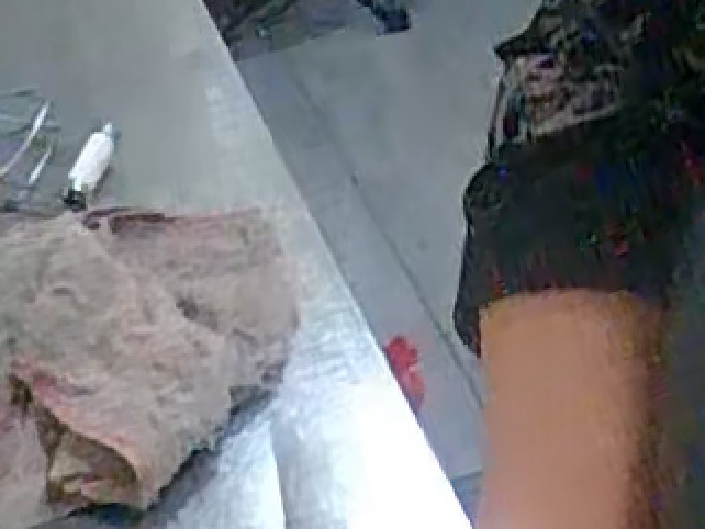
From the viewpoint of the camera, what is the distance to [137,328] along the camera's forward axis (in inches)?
21.96

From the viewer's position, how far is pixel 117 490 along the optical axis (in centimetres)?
53.0

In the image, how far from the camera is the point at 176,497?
21.22 inches

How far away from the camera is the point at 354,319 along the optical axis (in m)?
0.632

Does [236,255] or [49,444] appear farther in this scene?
[236,255]

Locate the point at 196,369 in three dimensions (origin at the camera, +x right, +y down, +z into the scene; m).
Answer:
(-0.068, 0.046, 0.547)

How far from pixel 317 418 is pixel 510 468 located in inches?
9.96

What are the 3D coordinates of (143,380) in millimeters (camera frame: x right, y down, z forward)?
(-90, 51, 541)

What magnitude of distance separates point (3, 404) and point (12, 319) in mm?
44

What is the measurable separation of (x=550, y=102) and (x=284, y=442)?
249 millimetres

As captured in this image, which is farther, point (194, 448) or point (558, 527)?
point (194, 448)

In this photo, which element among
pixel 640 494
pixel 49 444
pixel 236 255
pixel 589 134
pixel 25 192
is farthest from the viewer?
pixel 25 192

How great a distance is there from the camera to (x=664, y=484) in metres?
0.303

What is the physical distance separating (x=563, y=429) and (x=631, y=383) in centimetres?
2.0

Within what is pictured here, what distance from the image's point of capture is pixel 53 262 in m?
0.585

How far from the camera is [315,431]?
564 mm

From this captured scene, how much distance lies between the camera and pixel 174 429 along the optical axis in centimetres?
53.0

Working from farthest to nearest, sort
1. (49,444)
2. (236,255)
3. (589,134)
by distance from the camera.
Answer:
(236,255) > (49,444) > (589,134)

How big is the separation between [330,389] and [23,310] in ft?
0.483

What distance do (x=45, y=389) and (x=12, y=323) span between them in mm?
48

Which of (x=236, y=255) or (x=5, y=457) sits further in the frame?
(x=236, y=255)

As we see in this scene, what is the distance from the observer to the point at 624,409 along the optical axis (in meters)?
0.313

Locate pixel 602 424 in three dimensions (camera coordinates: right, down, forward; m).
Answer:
(0.061, 0.039, 0.314)
